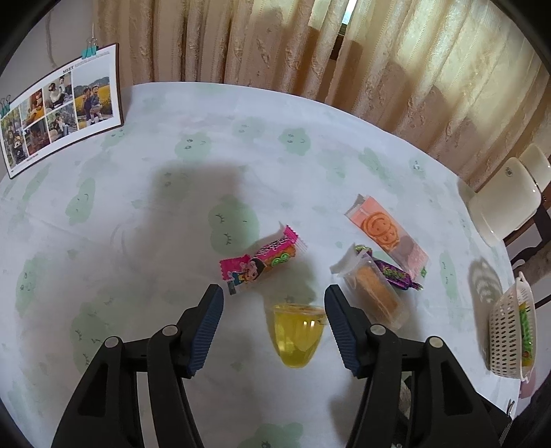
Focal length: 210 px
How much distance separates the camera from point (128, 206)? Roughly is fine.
Approximately 7 inches
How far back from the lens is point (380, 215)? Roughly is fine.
Approximately 8 inches
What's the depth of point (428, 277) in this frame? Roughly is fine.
Approximately 8 inches
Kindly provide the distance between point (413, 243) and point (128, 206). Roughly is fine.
Approximately 12 inches
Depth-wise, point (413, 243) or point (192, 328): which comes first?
Point (192, 328)
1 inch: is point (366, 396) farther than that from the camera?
Yes
